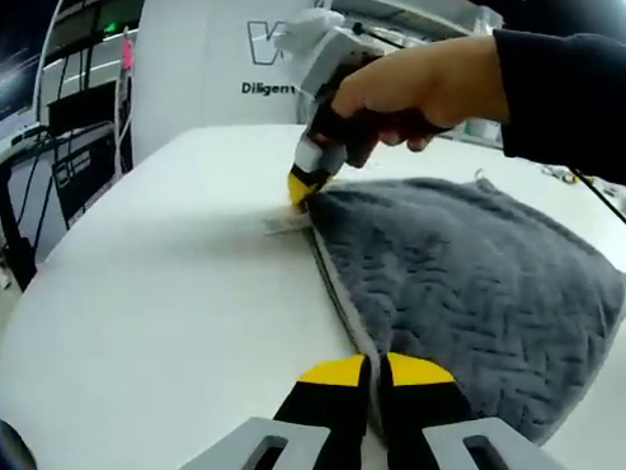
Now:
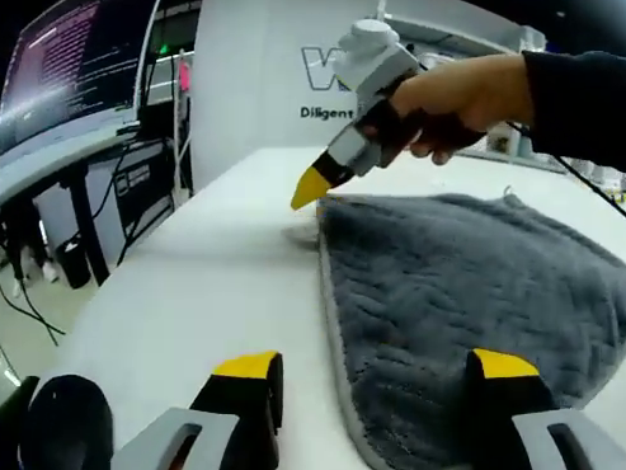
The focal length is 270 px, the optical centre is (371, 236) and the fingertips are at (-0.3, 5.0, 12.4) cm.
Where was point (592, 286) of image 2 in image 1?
[575, 276]
